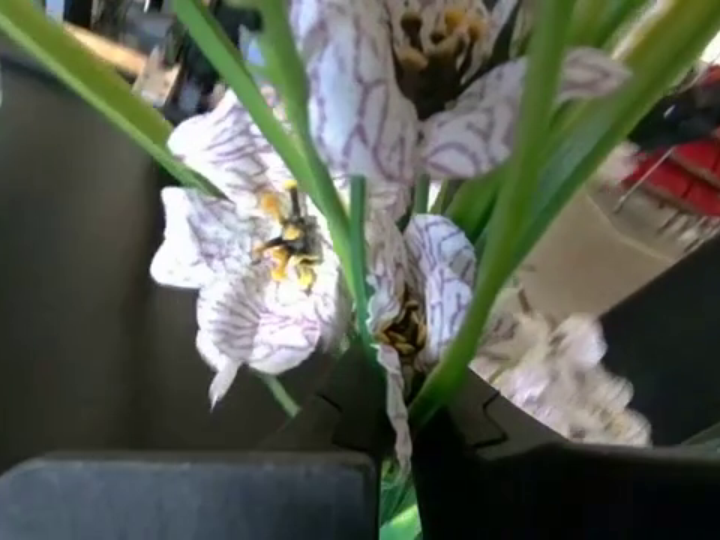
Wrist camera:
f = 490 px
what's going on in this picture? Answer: a dark gripper is at the bottom of the view, close to some white flowers with purple-veined petals and green stems, with a blurry, cluttered background behind them.
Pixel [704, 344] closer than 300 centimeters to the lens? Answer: Yes.
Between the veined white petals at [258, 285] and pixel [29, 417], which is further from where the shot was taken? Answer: Pixel [29, 417].
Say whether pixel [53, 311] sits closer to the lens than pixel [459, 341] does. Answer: No.
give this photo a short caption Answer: white flowers with purple veins among green stems, seen over a dark gripper.
